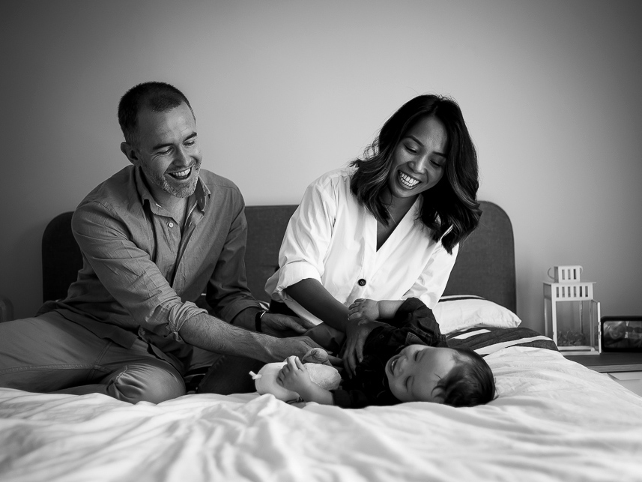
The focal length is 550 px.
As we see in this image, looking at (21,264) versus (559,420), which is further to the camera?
(21,264)

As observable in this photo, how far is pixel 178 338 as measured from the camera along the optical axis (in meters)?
1.80

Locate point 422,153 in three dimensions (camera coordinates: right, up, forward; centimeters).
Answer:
(35, 30, 191)

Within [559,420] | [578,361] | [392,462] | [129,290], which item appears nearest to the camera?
[392,462]

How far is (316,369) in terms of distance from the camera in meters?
1.54

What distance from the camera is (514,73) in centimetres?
311

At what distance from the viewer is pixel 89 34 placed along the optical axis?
3029 mm

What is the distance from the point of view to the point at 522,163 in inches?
123

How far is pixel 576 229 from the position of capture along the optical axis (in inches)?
125

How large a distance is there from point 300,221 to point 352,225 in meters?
0.19

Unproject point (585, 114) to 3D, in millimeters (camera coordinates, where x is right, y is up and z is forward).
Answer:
(1497, 717, 3128)

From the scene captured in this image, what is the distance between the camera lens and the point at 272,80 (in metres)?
3.08

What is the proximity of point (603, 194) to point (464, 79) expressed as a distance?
1.03 metres

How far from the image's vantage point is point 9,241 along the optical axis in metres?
3.11

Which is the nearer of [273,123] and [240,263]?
[240,263]

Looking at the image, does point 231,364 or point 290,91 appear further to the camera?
point 290,91

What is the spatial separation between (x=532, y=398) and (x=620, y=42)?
2.65 metres

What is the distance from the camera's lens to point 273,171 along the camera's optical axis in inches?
123

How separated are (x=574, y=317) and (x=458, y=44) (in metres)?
1.67

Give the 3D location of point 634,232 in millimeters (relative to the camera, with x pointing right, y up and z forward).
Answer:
(1796, 47, 3162)

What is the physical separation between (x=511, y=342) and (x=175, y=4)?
245 centimetres

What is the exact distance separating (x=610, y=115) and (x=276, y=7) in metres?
1.97

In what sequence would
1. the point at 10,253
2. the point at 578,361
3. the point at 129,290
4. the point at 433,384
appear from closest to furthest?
1. the point at 433,384
2. the point at 129,290
3. the point at 578,361
4. the point at 10,253
